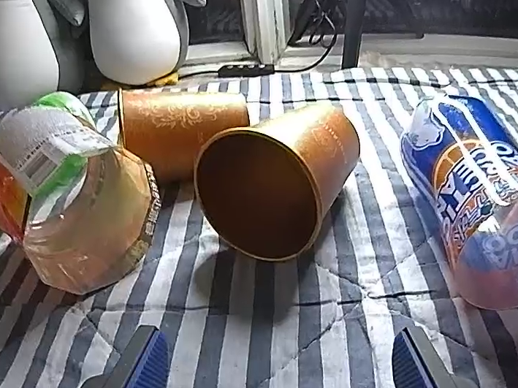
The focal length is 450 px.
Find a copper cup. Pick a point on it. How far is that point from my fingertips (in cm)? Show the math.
Where the fingertips would meet: pixel (282, 341), depth ≈ 12.9 cm
Copper cup: pixel (269, 180), depth ≈ 25.4 cm
Ahead = object depth − fingertip depth = 25.4 − 12.9 = 12.5 cm
Right of the fingertips ≈ -0.6 cm
Down from the fingertips ≈ -5.7 cm
Total distance = √(ahead² + right² + down²) = √(12.5² + (-0.6)² + (-5.7)²) = 13.8 cm
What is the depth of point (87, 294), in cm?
22.6
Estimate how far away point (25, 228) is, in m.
0.184
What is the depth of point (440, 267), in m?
0.221
